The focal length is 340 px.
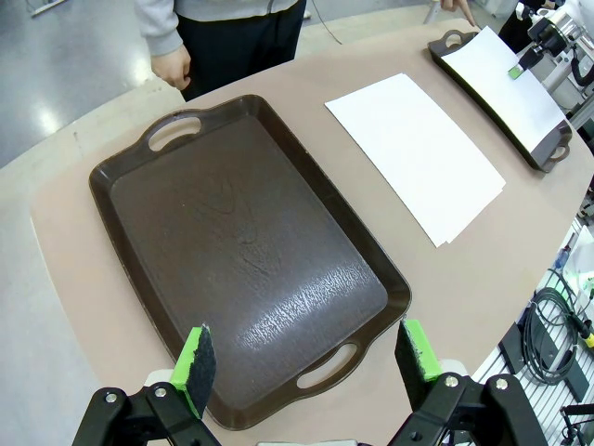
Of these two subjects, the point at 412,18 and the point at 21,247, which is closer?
the point at 21,247

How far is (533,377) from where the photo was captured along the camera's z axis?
546 mm

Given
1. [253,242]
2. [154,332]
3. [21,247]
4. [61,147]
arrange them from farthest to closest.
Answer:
[61,147], [21,247], [253,242], [154,332]

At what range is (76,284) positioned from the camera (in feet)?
1.230

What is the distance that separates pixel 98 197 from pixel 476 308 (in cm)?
56.6

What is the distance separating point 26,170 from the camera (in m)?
1.327

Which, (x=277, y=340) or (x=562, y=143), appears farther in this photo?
(x=562, y=143)

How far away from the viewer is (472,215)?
1.661 ft

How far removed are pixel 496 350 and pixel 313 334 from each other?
44.3 centimetres

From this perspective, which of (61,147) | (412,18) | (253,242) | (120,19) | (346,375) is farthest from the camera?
(412,18)

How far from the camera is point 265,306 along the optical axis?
401mm

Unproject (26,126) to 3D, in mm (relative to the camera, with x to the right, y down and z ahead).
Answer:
(-1526, -569, 1413)

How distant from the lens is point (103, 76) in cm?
159.6

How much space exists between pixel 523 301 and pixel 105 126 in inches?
70.97

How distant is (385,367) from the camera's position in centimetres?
39.6

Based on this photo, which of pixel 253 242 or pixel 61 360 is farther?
pixel 61 360

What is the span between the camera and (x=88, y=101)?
59.82 inches

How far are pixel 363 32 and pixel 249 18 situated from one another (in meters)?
1.767

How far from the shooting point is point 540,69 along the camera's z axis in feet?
7.628

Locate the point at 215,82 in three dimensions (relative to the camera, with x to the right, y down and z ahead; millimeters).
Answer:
(-193, -356, 763)

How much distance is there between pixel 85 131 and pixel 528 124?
1840mm

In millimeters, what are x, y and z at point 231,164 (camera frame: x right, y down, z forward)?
(-89, -88, 467)

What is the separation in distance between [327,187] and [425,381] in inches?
14.75
